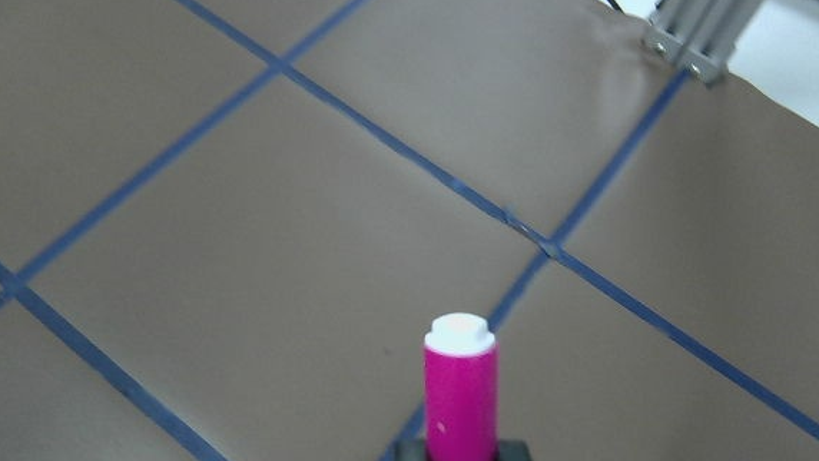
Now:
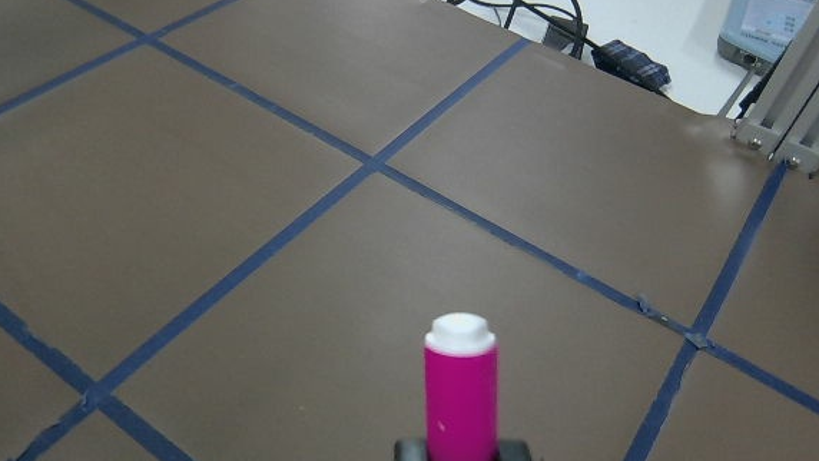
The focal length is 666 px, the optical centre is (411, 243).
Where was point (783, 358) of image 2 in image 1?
[627, 267]
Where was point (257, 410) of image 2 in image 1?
[148, 301]
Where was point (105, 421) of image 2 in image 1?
[20, 309]
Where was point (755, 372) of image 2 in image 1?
[596, 280]
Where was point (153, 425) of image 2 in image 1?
[60, 313]
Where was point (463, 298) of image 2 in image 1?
[343, 204]
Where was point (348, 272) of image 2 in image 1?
[242, 177]
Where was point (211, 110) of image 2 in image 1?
[126, 5]
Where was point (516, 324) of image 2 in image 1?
[388, 230]
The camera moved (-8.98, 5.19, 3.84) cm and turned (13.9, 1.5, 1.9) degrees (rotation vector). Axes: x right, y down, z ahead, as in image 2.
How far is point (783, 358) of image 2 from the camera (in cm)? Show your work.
In image 1: (627, 267)
Lens distortion: small
Without the rotation = (627, 267) rotated by (-13.9, -1.5, -1.9) degrees = (619, 425)
Disparity in x = 619 − 783 = -164 px
Pixels from centre = 619 − 411 = 208 px
Depth = (focal length × move right − pixels from centre × move ahead) / disparity = (666 × (-8.98) − 208 × 3.84) / (-164) = (-5980.68 − 798.72) / (-164) = -6779.4 / (-164) = 41.3 cm
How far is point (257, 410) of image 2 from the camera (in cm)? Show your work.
In image 1: (148, 301)
Lens distortion: small
Without the rotation = (148, 301) rotated by (-13.9, -1.5, -1.9) degrees = (117, 482)
Disparity in x = 117 − 257 = -140 px
Pixels from centre = 117 − 411 = -294 px
Depth = (focal length × move right − pixels from centre × move ahead) / disparity = (666 × (-8.98) − (-294) × 3.84) / (-140) = (-5980.68 − (-1128.96)) / (-140) = -4851.72 / (-140) = 34.7 cm
